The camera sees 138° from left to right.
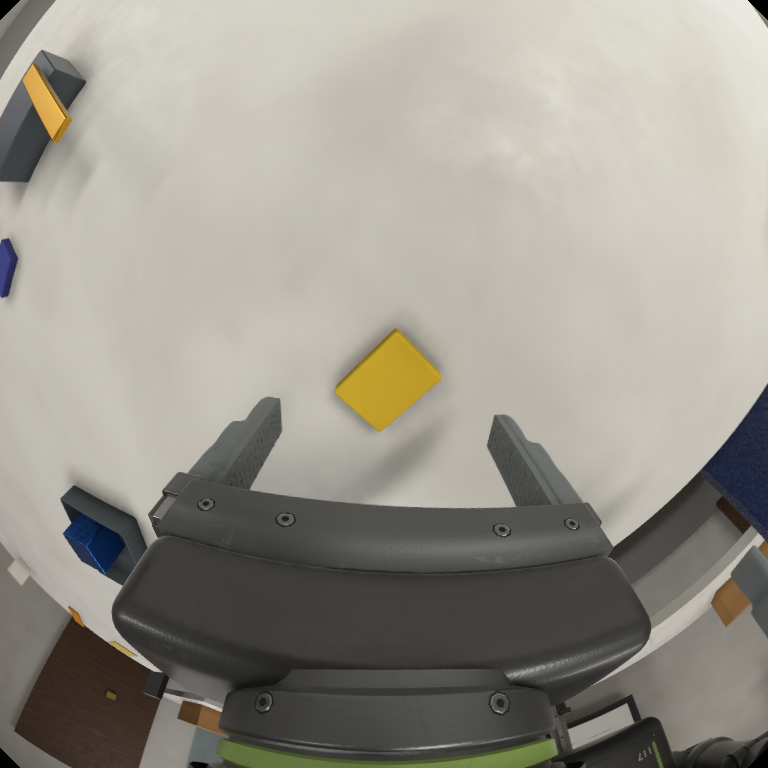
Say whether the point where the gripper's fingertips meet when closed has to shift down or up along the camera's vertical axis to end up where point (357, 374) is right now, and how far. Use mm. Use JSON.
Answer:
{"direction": "up", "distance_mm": 27}

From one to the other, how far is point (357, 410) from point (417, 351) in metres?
0.06

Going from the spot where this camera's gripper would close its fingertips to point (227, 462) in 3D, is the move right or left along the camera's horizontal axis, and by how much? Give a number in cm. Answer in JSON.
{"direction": "left", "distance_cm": 5.7}

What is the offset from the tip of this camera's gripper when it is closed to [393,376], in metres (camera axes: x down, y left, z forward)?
(-0.026, -0.005, 0.046)

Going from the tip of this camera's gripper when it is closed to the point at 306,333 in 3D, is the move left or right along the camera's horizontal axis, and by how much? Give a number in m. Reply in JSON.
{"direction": "left", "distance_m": 0.055}

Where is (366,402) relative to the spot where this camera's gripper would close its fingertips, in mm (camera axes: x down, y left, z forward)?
(-8, 13, 53)

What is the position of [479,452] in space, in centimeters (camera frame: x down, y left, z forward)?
(5.6, -7.8, 24.8)

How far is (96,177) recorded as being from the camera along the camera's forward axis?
154 mm

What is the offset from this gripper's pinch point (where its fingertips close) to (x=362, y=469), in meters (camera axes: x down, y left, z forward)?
(0.049, 0.019, 0.091)

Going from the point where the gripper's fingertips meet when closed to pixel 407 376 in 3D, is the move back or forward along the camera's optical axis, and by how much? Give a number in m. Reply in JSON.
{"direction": "forward", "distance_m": 0.046}

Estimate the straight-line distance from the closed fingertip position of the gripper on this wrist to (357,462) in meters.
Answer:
0.10

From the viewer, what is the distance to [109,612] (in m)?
0.47

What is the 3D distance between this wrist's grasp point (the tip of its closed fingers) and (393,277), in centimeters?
9.7

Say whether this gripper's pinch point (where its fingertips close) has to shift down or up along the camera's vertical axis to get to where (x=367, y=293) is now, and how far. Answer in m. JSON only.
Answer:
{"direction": "up", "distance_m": 0.080}

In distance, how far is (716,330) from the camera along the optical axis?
20.4 centimetres

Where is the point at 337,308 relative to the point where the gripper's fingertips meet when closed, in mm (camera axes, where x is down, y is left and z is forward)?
(-71, 32, 43)

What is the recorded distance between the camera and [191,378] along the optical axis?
22.4cm

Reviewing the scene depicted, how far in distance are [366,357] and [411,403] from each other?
0.04 metres

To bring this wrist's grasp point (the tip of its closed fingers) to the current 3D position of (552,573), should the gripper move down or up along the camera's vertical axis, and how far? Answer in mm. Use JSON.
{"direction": "down", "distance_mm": 19}

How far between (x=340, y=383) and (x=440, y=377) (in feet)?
0.22
